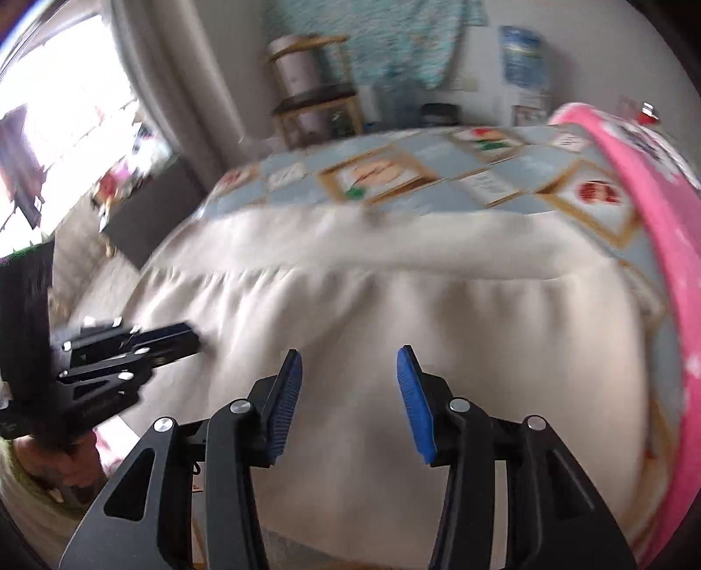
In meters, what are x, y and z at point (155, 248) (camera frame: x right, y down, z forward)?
(-1.052, -0.225, 1.191)

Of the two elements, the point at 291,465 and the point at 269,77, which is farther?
the point at 269,77

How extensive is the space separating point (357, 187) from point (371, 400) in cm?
26.4

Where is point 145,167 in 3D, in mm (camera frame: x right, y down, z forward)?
(-1060, -644, 1009)

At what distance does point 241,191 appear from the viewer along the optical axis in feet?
1.306

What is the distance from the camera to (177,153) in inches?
44.73

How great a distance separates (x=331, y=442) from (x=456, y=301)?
10.9cm

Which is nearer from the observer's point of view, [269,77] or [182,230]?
[182,230]

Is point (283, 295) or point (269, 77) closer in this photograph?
point (283, 295)

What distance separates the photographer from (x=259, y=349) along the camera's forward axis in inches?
6.21

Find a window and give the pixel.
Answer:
[65,131]

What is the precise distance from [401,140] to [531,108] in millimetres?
1411

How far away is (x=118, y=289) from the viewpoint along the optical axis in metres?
1.255

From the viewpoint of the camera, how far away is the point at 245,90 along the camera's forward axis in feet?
3.941

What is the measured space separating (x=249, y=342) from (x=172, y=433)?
0.338 ft

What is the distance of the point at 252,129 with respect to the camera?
1.353 meters

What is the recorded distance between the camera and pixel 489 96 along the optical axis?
3.992 feet

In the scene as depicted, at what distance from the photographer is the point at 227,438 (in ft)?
0.202
